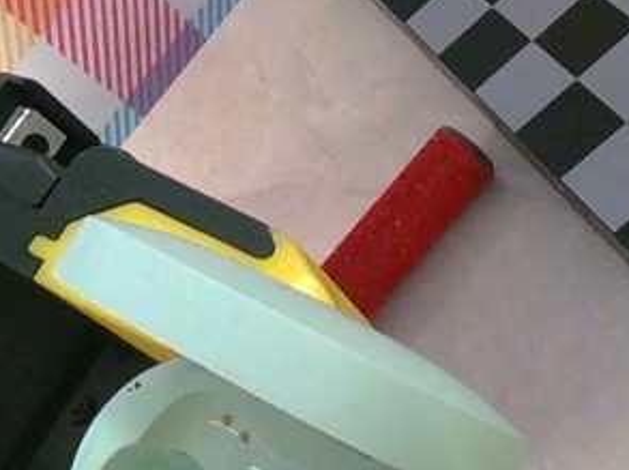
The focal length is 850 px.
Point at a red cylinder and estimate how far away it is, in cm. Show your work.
Pixel: (449, 170)
Edges: (380, 195), (434, 241)
Apparent span = √((434 − 380)² + (241 − 195)²) = 71 px
Real span ≈ 3.8 cm
Depth = focal length × real span ÷ apparent span = 850 × 3.8 ÷ 71 = 45.5 cm
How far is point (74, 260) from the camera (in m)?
0.092
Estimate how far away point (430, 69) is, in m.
0.524
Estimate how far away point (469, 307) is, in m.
0.438
